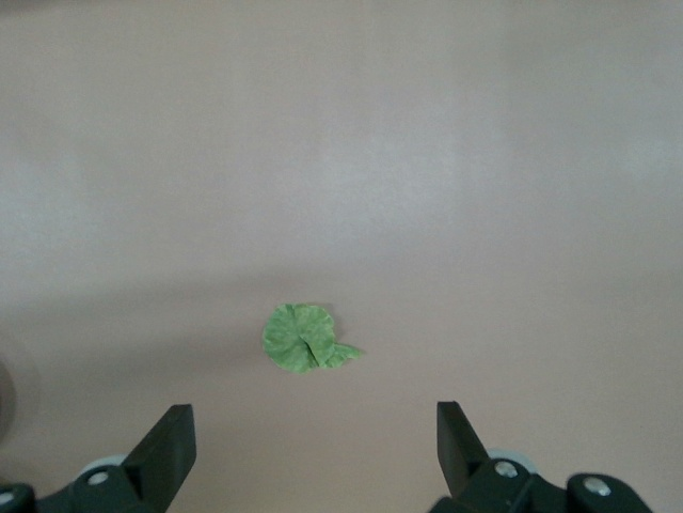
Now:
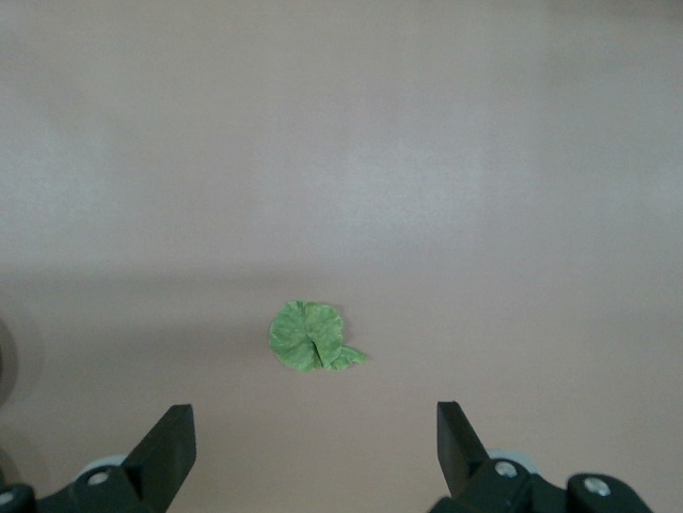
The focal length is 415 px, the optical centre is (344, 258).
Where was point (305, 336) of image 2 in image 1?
[298, 337]
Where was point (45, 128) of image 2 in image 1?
[16, 159]
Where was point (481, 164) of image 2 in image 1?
[453, 150]
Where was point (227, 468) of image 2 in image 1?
[235, 476]
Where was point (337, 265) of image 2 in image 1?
[322, 265]
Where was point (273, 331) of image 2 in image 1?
[266, 337]
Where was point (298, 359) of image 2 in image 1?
[293, 361]
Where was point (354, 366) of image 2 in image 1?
[349, 362]
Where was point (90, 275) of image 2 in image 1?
[78, 300]
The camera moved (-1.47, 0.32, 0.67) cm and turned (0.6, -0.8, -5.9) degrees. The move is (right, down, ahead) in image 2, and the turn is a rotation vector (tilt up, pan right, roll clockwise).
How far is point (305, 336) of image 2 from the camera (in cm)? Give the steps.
Same point in image 1: (298, 337)
Lens distortion: small
Corrected for the turn = (298, 337) rotated by (-0.6, 0.8, 5.9) degrees = (296, 337)
Disparity in x = 296 - 305 = -9 px, too small to triangulate
Depth ≈ 59.9 cm
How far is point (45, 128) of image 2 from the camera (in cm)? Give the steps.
Same point in image 1: (16, 159)
Lens distortion: small
Corrected for the turn = (16, 159) rotated by (-0.6, 0.8, 5.9) degrees = (38, 132)
Disparity in x = 38 - 45 = -7 px, too small to triangulate
Depth ≈ 56.7 cm
